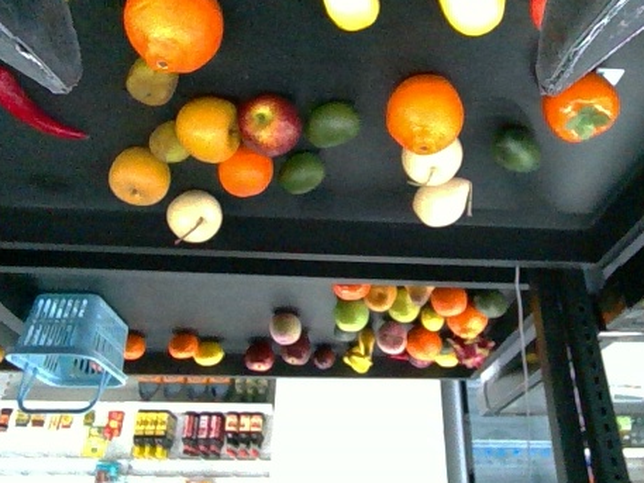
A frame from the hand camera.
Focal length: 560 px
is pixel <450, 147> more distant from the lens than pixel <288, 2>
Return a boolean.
True

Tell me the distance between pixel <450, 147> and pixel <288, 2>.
About 288 mm

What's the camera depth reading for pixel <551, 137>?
About 790 mm

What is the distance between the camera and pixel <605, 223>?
About 969 mm

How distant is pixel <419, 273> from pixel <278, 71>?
About 568 mm

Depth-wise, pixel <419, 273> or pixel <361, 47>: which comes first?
Pixel <361, 47>

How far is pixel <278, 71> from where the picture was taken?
About 692 mm

